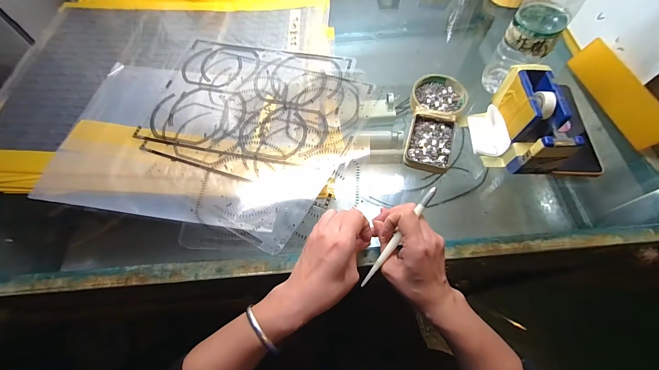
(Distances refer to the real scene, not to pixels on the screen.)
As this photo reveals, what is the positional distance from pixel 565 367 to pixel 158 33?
1.503 meters

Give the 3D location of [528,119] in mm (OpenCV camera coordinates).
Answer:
(251, -83, 363)

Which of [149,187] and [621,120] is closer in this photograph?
[149,187]

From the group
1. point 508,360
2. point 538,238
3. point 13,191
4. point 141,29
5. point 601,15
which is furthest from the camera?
point 141,29

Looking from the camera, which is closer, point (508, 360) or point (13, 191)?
point (508, 360)

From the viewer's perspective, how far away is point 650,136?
0.408 meters

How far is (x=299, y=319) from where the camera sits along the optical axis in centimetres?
28.8

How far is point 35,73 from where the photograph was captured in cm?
50.6

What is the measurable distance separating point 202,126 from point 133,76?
0.183 meters

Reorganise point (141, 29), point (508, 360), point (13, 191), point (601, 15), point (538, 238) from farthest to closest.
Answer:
point (141, 29), point (601, 15), point (13, 191), point (538, 238), point (508, 360)

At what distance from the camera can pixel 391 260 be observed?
1.072 feet

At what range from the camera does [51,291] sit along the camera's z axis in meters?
0.352

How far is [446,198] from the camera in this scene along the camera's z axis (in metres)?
0.592

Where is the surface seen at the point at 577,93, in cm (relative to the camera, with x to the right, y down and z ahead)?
(45.6, -16.8, 53.0)

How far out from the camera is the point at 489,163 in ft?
1.357

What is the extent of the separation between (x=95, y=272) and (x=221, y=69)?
357 mm

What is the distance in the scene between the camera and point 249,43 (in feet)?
1.733

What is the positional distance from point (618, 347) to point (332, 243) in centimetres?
116.9

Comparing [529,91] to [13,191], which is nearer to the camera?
[529,91]

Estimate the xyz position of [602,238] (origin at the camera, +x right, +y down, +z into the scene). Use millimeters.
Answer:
(350, 69, 369)

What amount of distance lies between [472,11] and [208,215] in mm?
813

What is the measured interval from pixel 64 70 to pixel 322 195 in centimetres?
52.3

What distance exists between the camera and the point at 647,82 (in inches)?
16.25
